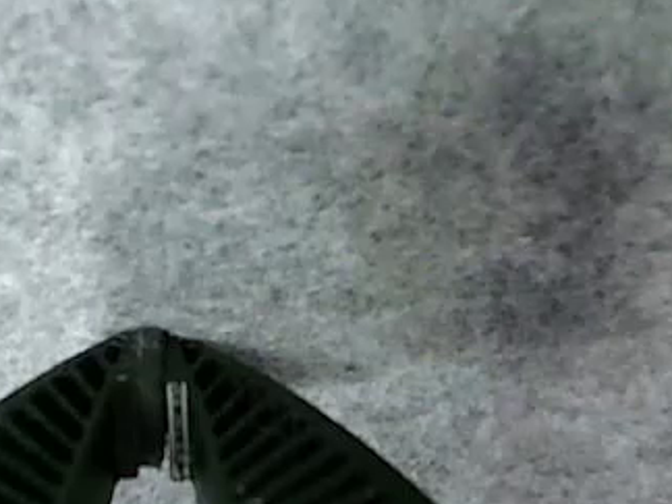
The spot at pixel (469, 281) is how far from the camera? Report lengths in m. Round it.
0.14 metres

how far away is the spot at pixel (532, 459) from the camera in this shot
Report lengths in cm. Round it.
16 centimetres

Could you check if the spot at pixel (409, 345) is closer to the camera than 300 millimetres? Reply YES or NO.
YES

